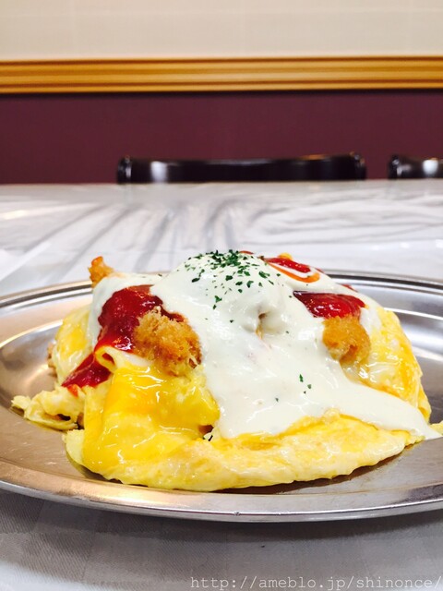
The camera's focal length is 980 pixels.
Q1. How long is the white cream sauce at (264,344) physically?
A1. Somewhere around 19 centimetres.

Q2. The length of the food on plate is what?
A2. I'd put the food on plate at 20 centimetres.

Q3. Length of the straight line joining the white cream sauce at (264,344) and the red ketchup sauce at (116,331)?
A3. Roughly 8 centimetres in a straight line.

